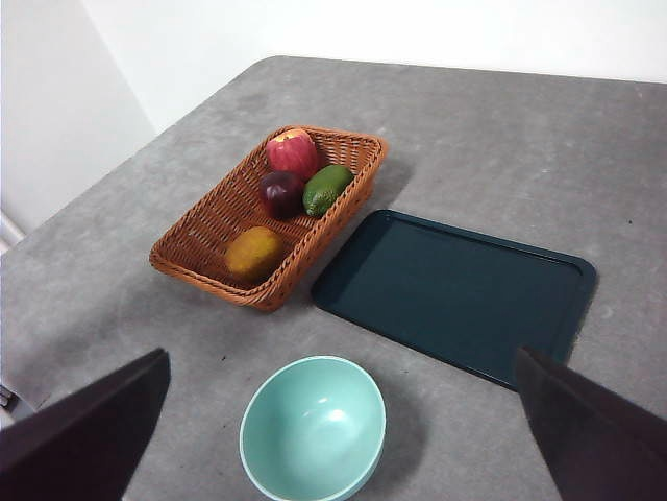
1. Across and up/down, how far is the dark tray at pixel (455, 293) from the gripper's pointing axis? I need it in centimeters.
right 12.0 centimeters / down 15.0 centimeters
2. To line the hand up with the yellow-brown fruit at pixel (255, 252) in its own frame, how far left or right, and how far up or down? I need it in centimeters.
left 9.9 centimeters / down 12.7 centimeters
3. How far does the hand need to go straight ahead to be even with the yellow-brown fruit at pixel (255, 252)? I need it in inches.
15.7 inches
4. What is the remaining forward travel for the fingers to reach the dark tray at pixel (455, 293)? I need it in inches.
13.3 inches
